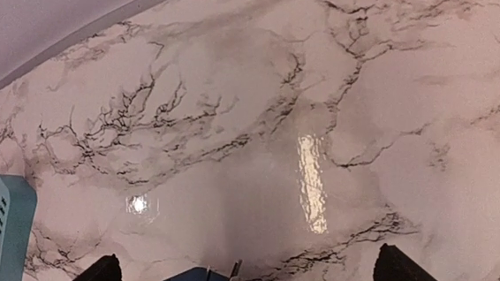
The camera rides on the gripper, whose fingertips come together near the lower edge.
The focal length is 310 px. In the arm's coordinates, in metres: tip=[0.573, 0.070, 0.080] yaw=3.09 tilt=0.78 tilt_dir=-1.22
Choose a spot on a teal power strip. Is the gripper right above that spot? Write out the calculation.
Teal power strip: at (11, 207)
Where the gripper would land: (288, 244)
Error right in the image ≈ -0.238 m
Error up in the image ≈ 0.008 m
Image right, in the arm's axes = (cos(yaw), sin(yaw)) = (cos(3.09), sin(3.09)) = (-0.999, 0.052)
Image up, in the arm's axes = (-sin(yaw), cos(yaw)) = (-0.052, -0.999)
Move = error right · image right + error up · image up = -0.238 · (-0.999, 0.052) + 0.008 · (-0.052, -0.999) = (0.237, -0.020) m
Target = tip + move = (0.573, 0.070) + (0.237, -0.020) = (0.810, 0.050) m
Distance to move = √(0.237² + (-0.020)²) = 0.238 m
Lined up (within 0.02 m)? 0.238 ≥ 0.02, so no
